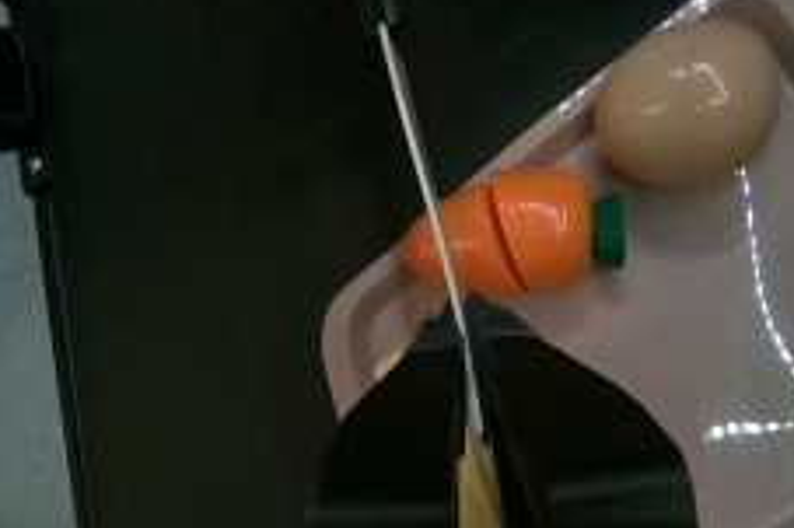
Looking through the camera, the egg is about 7.9 inches away.
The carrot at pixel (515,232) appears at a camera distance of 8.6 inches.
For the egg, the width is 2.6 inches.
